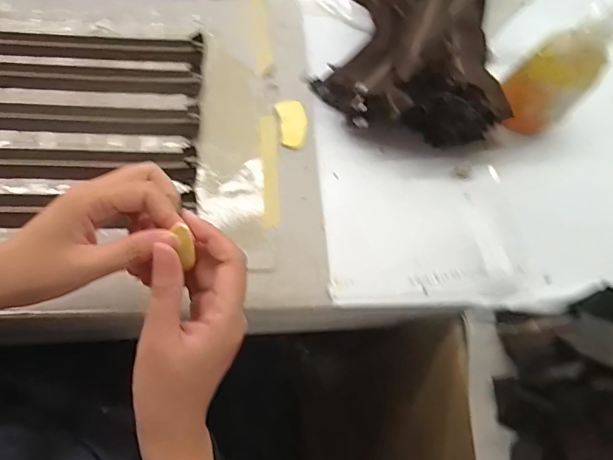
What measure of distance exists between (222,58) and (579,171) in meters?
0.395

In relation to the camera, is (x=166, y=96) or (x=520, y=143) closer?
(x=166, y=96)

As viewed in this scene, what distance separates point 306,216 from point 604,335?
24.6cm

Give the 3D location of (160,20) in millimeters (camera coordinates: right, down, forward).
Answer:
(-166, -237, 488)

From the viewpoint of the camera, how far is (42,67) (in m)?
0.440

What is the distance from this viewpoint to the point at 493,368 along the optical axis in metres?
0.441

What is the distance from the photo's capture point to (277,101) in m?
0.477

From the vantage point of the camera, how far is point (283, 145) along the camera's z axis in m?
0.456

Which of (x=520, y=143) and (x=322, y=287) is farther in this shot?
(x=520, y=143)

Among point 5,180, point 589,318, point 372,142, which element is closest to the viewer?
point 5,180

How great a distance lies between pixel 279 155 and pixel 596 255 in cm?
30.7

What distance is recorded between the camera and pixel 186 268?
301 mm

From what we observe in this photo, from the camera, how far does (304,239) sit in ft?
1.420

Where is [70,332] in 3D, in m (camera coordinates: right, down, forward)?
(-0.254, 0.108, 0.483)

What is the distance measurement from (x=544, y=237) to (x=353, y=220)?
0.592 ft

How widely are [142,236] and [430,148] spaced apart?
31.9 cm

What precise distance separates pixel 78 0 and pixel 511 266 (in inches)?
20.54

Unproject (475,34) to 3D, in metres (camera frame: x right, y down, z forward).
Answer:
(0.184, -0.222, 0.539)

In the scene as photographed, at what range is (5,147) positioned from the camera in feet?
1.311

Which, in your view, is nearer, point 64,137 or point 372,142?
point 64,137

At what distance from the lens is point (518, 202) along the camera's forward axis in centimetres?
49.2

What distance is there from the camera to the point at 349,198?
0.456 metres

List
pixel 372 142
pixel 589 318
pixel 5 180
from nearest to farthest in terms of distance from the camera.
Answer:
pixel 5 180 < pixel 589 318 < pixel 372 142
